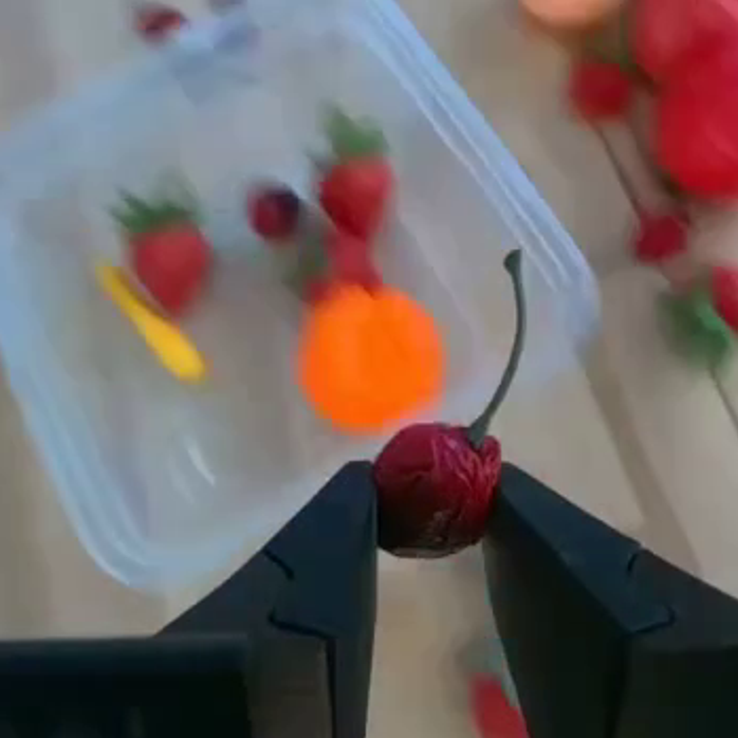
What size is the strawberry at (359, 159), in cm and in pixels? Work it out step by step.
True size ≈ 4.4 cm
Edge pixels: (350, 231), (364, 120)
Size in the image = √((364 - 350)² + (231 - 120)²) = 112 px
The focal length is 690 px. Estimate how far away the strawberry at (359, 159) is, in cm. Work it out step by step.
Depth = focal length × true size / size in the image = 690 × 4.4 / 112 = 27.1 cm
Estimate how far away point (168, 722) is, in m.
0.04
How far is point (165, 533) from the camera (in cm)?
26.4
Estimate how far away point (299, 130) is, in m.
0.31
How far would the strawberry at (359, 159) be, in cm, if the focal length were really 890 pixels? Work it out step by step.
Depth = focal length × true size / size in the image = 890 × 4.4 / 112 = 35.0 cm
